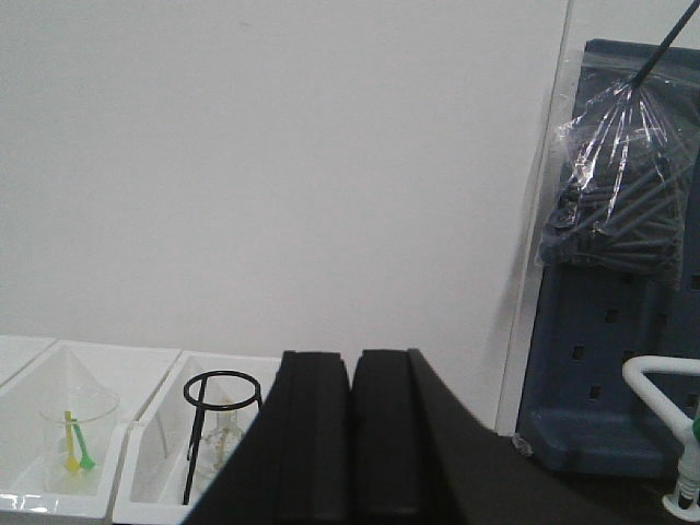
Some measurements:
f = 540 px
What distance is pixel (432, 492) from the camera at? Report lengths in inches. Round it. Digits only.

3

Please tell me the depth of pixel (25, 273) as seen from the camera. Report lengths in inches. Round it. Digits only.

29

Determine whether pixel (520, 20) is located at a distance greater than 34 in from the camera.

no

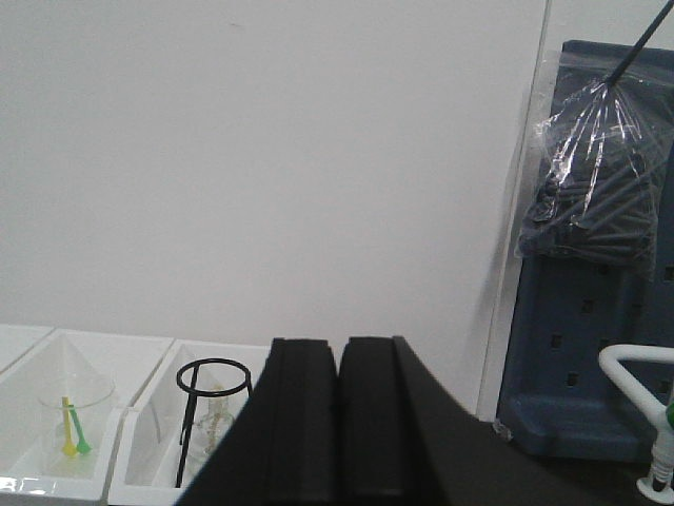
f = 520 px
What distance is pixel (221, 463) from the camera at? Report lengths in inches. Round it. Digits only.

3

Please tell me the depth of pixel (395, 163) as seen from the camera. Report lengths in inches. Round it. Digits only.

28

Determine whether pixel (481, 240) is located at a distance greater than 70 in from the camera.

no

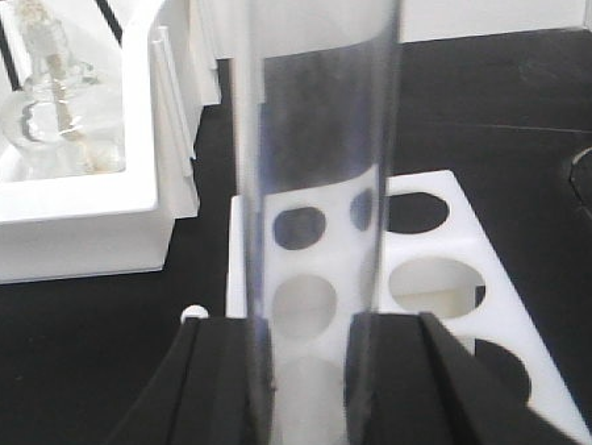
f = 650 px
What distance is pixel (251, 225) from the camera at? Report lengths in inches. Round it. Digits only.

4

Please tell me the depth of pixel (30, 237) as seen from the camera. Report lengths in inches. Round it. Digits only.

12

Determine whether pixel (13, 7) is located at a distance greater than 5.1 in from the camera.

yes

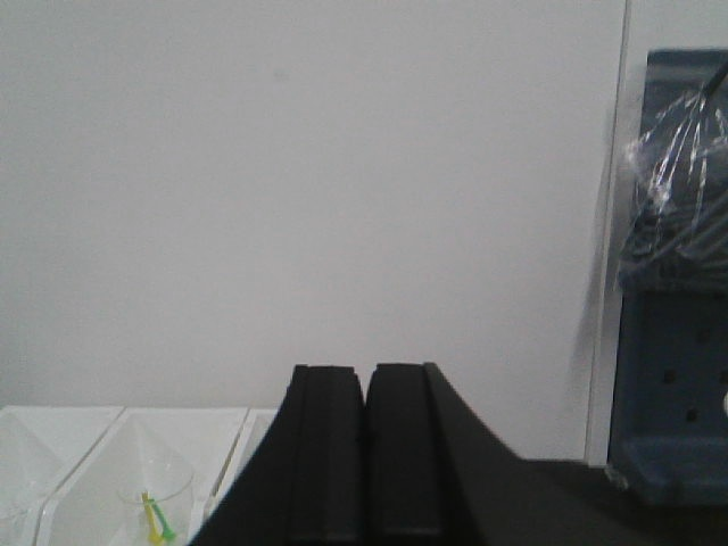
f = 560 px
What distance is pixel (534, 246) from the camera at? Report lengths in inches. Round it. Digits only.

28

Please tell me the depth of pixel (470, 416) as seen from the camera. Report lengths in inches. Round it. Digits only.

4

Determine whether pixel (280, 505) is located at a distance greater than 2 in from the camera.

yes

